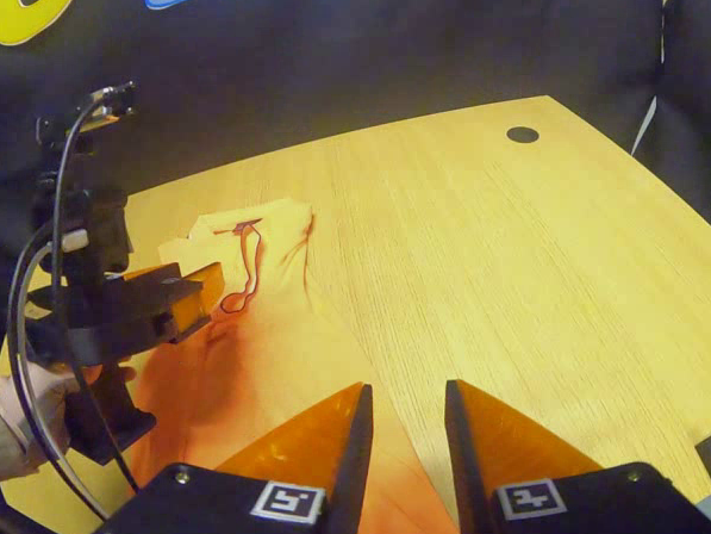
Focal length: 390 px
[request] What distance is the shirt near (264, 349) from the camera at? Give it in mm. Just the number.
[reply] 365
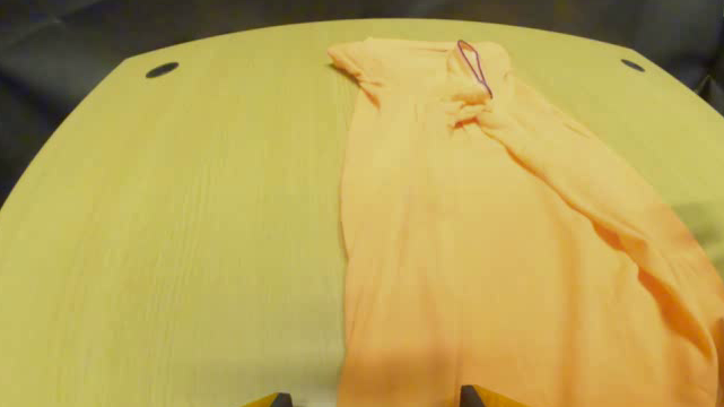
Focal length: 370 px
[request] What distance is pixel (500, 319) from the camera at? Give it in mm. Just the number.
[reply] 183
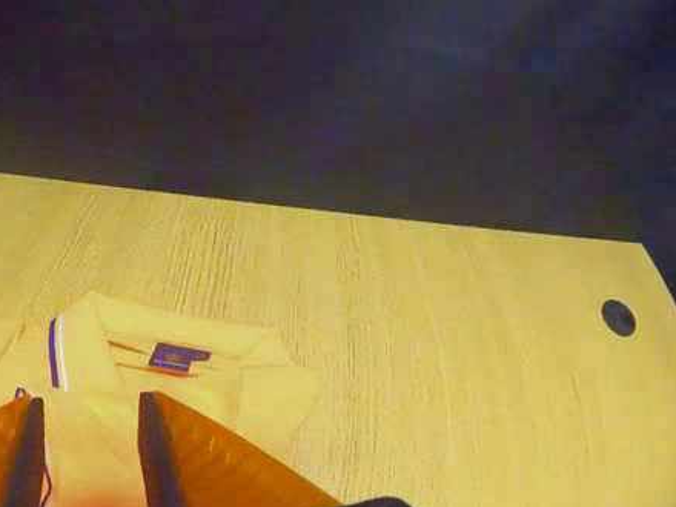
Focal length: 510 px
[request] What distance is the wooden table near (458, 352) from the camera at? Give it in mm. Just the number.
[reply] 428
